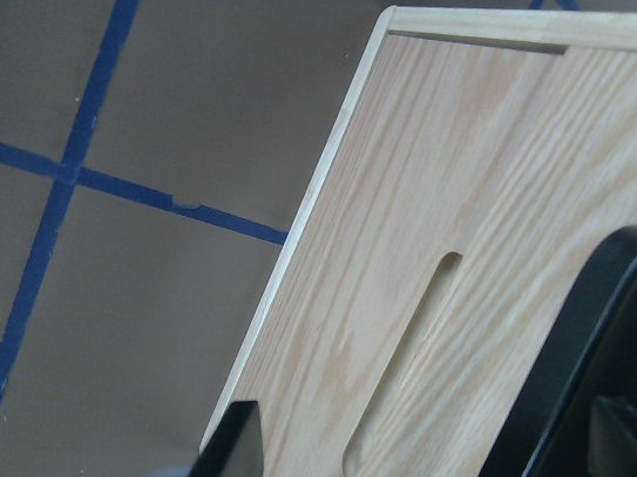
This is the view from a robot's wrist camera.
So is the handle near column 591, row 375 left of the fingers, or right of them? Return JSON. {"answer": "right"}
